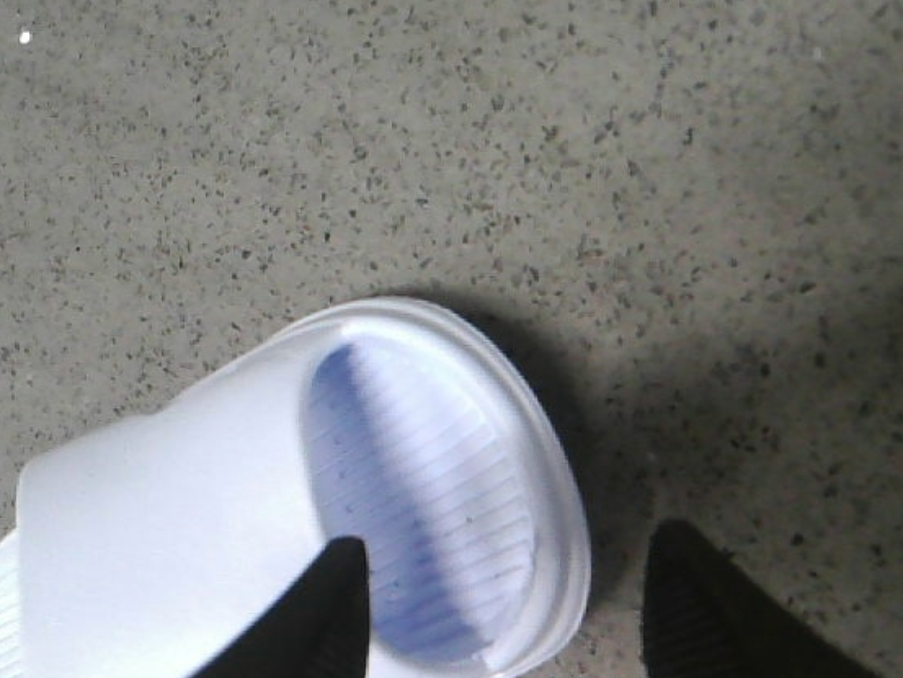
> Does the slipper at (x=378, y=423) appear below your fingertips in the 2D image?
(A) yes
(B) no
(B) no
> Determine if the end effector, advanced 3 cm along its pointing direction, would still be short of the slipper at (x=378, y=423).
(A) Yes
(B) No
(A) Yes
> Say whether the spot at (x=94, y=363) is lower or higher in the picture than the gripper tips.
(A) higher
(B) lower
(A) higher
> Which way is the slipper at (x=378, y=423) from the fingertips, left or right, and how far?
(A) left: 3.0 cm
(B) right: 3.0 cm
(A) left: 3.0 cm
